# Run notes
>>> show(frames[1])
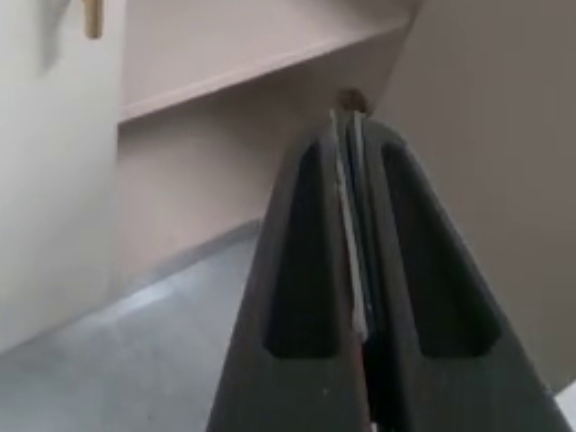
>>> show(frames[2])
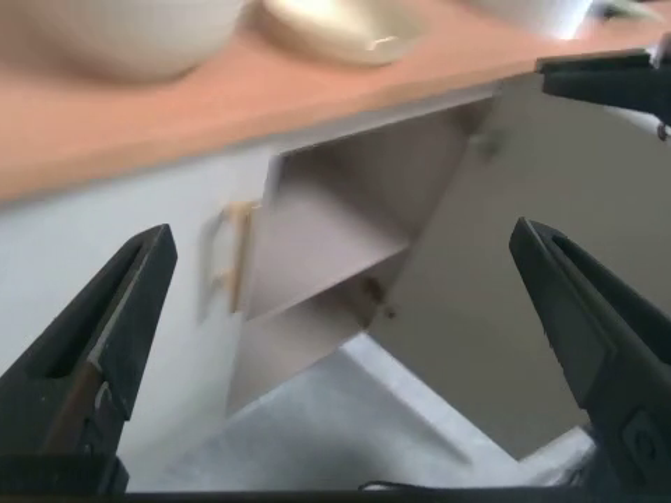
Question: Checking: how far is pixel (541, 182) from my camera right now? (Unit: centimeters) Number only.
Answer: 61.8

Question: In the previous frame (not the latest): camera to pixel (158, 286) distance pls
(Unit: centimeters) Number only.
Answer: 100.1

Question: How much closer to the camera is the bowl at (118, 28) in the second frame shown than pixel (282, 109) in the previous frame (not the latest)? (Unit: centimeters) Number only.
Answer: 82.0

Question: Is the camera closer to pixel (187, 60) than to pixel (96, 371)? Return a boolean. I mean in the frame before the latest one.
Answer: true

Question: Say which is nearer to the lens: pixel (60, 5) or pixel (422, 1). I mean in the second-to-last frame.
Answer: pixel (60, 5)

